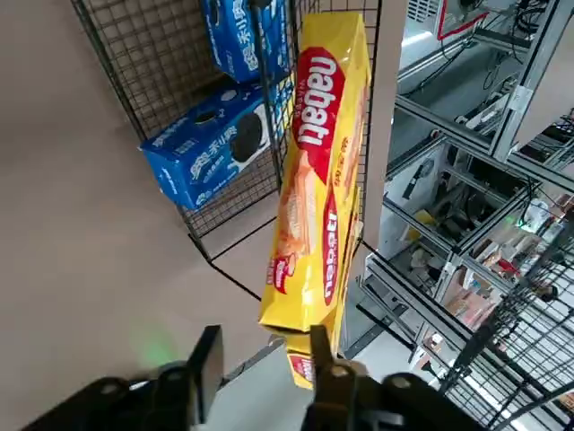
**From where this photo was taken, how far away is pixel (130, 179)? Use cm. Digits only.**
39.7

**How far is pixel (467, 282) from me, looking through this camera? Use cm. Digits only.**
194.3

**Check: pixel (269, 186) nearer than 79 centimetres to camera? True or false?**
true

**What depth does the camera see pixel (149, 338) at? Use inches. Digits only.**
23.0

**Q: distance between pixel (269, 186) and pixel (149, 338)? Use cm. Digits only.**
33.0

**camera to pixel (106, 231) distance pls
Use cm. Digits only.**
41.6

